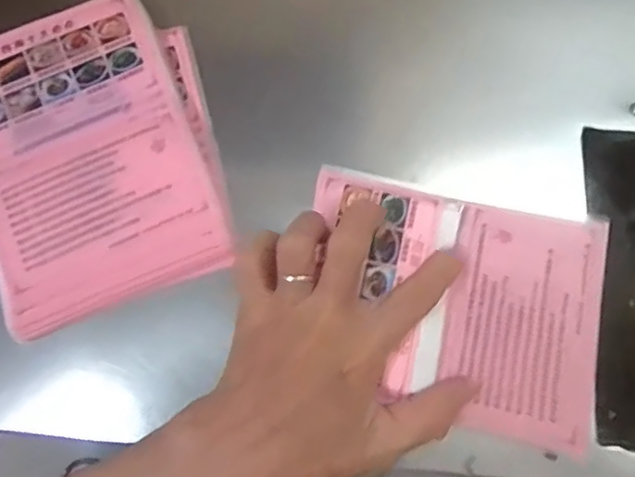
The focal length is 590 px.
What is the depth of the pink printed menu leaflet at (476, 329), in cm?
31.4
